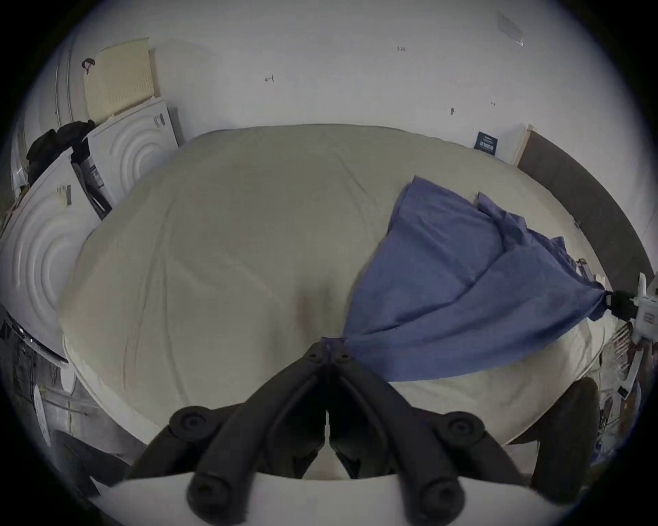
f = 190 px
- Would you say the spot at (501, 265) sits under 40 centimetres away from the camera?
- Yep
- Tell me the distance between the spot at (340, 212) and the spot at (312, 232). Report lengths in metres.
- 0.065 metres
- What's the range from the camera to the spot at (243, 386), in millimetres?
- 158 millimetres
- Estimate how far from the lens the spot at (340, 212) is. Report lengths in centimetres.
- 31.2 centimetres
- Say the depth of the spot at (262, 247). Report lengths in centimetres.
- 26.3 centimetres
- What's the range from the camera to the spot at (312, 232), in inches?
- 11.1 inches
